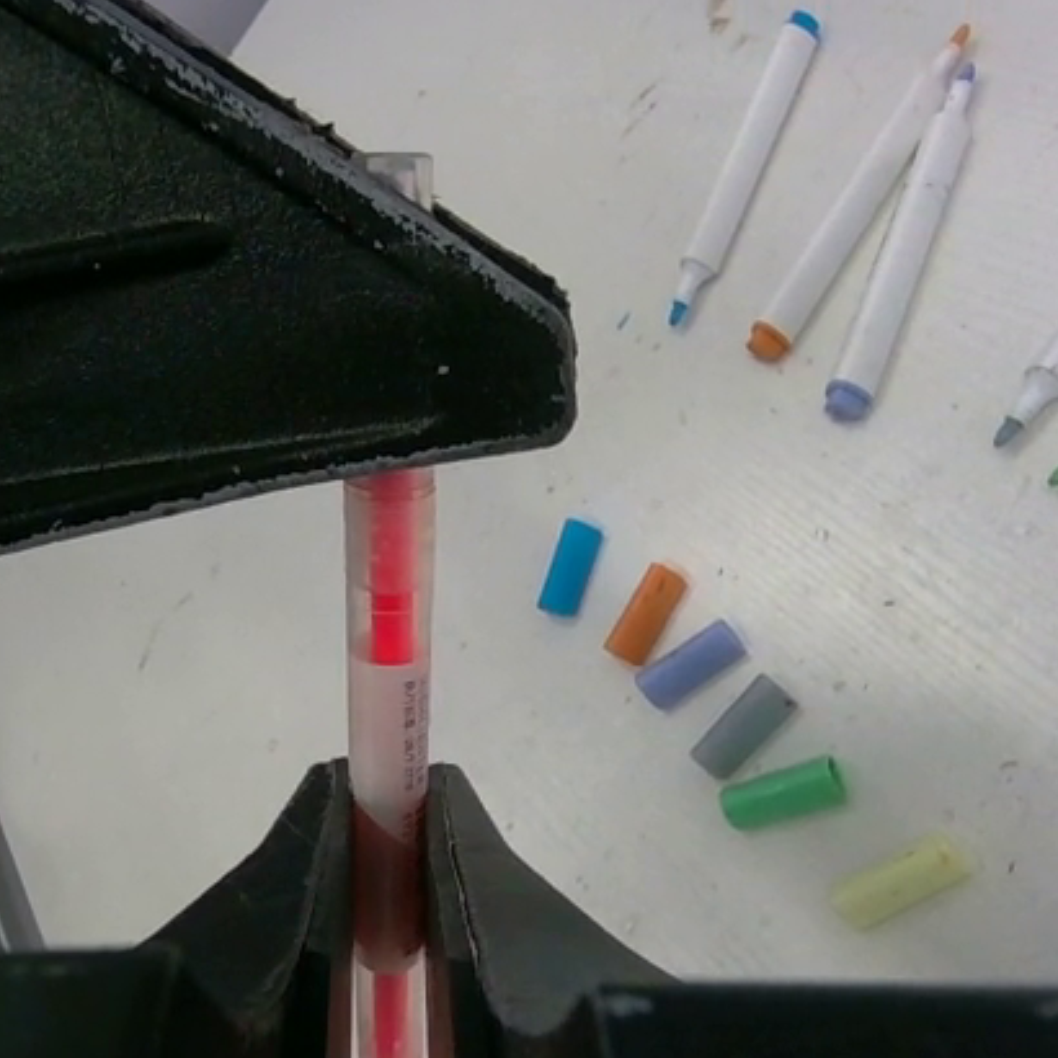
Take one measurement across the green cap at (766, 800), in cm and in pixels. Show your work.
True size ≈ 3.0 cm
Opposite edges: (727, 813), (840, 778)
Size in the image = √((840 − 727)² + (813 − 778)²) = 118 px
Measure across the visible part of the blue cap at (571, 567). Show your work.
True size ≈ 3.1 cm
Opposite edges: (555, 616), (586, 523)
Size in the image = √((586 − 555)² + (616 − 523)²) = 98 px
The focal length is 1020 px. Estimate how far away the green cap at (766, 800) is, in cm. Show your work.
Depth = focal length × true size / size in the image = 1020 × 3.0 / 118 = 25.9 cm
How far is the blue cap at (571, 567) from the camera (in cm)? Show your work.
Depth = focal length × true size / size in the image = 1020 × 3.1 / 98 = 32.3 cm
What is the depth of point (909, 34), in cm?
31.4
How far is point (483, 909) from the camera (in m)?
0.091
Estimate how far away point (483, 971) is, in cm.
7.6
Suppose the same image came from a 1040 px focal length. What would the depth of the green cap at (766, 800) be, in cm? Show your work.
Depth = focal length × true size / size in the image = 1040 × 3.0 / 118 = 26.4 cm
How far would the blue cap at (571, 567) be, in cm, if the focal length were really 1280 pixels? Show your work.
Depth = focal length × true size / size in the image = 1280 × 3.1 / 98 = 40.5 cm
